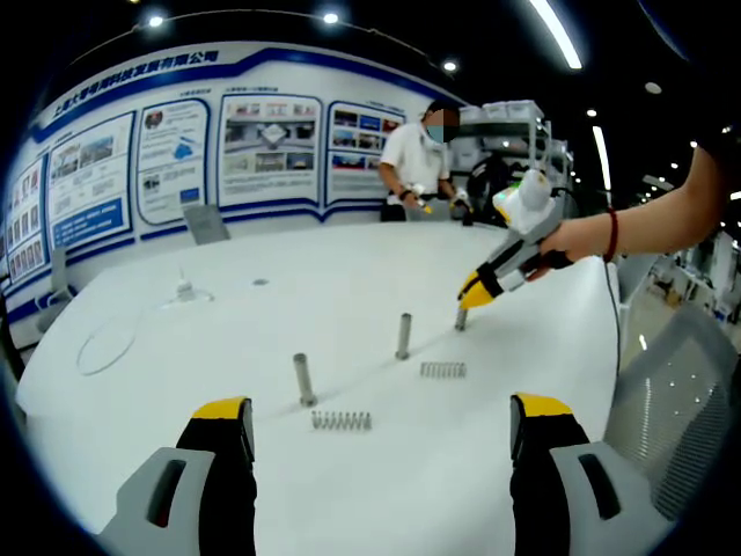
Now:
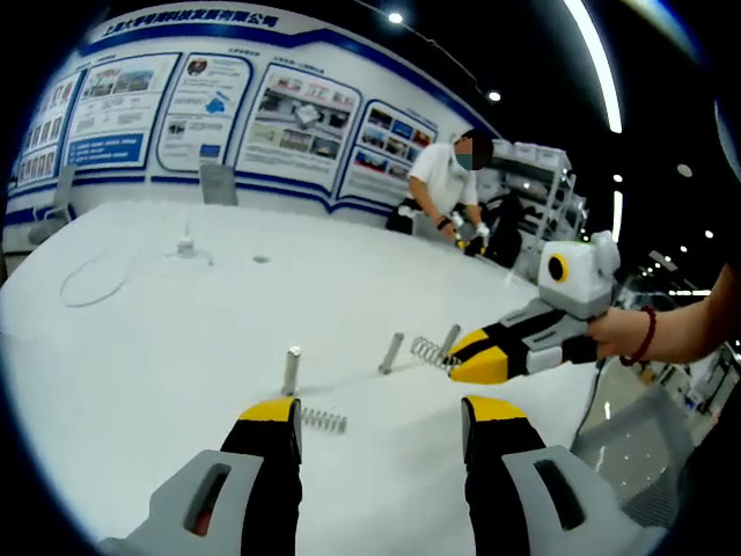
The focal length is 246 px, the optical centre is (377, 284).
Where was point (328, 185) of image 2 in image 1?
[313, 196]
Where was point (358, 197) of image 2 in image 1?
[345, 199]
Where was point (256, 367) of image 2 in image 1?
[271, 383]
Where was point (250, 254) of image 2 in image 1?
[247, 280]
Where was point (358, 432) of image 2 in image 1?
[384, 426]
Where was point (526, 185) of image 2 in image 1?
[505, 144]
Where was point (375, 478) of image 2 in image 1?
[411, 469]
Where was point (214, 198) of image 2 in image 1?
[205, 238]
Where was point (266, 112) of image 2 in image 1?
[233, 143]
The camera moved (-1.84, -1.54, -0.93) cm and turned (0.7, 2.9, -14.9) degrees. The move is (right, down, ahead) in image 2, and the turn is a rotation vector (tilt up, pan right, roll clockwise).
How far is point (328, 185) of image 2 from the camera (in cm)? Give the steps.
Same point in image 1: (313, 196)
Lens distortion: small
With the camera's turn undone = (313, 196) rotated by (-0.7, -2.9, 14.9) degrees = (325, 183)
Shift in x = 325 - 328 = -3 px, too small to triangulate
Estimated depth ≈ 216.6 cm
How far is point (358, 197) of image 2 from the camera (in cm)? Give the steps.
Same point in image 1: (345, 199)
Lens distortion: small
With the camera's turn undone = (345, 199) rotated by (-0.7, -2.9, 14.9) degrees = (355, 195)
Shift in x = 355 - 358 = -3 px, too small to triangulate
Estimated depth ≈ 239.2 cm
